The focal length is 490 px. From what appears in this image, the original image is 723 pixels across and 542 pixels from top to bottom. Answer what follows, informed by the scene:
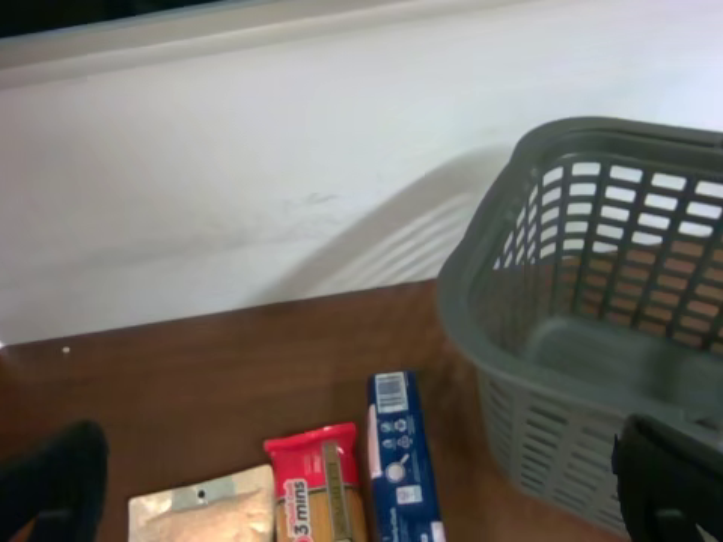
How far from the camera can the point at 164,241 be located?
2.070 ft

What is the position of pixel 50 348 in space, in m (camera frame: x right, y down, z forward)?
(-0.455, 0.113, 0.724)

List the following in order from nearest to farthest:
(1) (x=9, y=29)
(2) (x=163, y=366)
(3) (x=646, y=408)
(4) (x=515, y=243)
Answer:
1. (3) (x=646, y=408)
2. (4) (x=515, y=243)
3. (1) (x=9, y=29)
4. (2) (x=163, y=366)

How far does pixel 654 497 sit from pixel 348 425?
1.597 ft

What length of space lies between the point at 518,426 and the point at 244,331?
44.7cm

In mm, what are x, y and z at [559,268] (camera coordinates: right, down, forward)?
(225, -3, 548)

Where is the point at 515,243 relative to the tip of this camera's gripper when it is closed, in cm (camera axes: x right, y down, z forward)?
(13.6, -5.9, 33.7)

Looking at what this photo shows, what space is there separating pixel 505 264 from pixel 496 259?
46mm

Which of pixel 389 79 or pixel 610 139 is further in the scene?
pixel 389 79

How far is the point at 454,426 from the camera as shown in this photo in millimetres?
552

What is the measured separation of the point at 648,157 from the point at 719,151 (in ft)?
0.176

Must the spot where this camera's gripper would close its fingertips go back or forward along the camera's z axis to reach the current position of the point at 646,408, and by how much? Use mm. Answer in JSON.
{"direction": "forward", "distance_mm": 154}

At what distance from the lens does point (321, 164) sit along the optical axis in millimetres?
572

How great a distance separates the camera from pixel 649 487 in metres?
0.086

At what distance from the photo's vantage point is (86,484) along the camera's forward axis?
0.277 ft

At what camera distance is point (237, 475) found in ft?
1.731

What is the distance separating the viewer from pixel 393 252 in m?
0.677

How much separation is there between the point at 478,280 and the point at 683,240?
26.0 centimetres

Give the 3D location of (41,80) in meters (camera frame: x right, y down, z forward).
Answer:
(-0.315, -0.187, 0.487)

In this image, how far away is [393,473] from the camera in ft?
1.480

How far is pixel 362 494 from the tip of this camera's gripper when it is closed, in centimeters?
45.9

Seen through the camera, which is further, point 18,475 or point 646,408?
point 646,408

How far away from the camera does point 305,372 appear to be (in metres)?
0.633

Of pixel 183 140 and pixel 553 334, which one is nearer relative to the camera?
pixel 183 140

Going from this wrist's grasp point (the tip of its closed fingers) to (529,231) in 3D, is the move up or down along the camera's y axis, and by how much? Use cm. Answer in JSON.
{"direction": "up", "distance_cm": 7.2}

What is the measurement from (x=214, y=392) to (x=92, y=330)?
0.244 m

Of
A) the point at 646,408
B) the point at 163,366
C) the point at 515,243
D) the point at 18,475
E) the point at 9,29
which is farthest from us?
the point at 163,366
